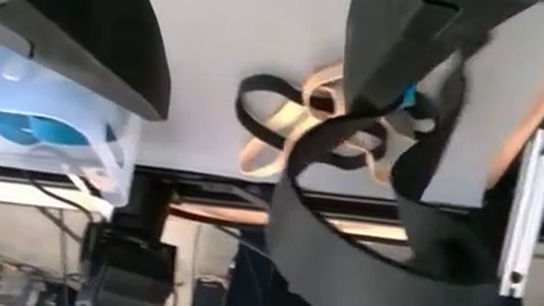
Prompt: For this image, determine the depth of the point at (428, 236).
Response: 92 millimetres

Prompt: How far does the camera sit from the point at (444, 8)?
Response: 60 millimetres

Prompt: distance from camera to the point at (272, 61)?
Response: 367 millimetres

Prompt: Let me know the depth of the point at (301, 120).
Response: 404 millimetres

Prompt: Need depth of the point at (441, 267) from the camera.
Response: 86 millimetres

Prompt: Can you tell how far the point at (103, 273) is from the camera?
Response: 439 millimetres

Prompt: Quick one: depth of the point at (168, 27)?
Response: 353 millimetres

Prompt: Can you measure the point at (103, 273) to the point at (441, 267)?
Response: 406 millimetres

